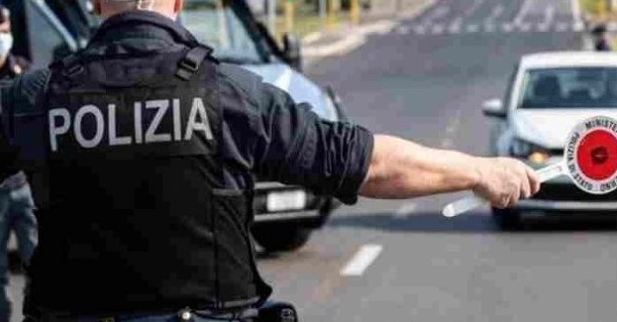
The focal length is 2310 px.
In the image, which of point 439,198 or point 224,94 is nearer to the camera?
point 224,94

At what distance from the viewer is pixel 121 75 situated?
4675mm

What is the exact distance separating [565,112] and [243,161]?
15899 millimetres

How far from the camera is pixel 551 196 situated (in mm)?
19382

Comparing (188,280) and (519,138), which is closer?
(188,280)

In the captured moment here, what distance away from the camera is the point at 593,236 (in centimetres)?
1904

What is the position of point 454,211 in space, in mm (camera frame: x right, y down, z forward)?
(298, 103, 4747)

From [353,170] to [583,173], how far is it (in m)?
0.53

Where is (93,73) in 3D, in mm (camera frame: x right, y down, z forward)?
(-438, -178, 4692)

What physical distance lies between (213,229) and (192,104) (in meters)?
0.26

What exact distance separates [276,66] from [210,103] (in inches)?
525

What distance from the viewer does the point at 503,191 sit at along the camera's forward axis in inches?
186

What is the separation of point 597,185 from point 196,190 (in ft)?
2.85

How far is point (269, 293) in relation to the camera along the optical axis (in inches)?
194

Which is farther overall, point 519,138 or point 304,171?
point 519,138

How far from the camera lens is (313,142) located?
469cm

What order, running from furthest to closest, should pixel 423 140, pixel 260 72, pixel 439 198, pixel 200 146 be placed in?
pixel 423 140, pixel 439 198, pixel 260 72, pixel 200 146

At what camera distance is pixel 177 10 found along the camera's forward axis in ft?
15.7

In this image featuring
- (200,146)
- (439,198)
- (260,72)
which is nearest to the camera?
(200,146)

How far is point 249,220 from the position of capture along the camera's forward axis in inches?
189

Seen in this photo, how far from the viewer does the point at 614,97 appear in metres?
20.7

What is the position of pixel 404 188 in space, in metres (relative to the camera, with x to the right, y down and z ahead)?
(0.20, 0.06, 4.72)

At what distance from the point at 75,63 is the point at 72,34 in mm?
12251
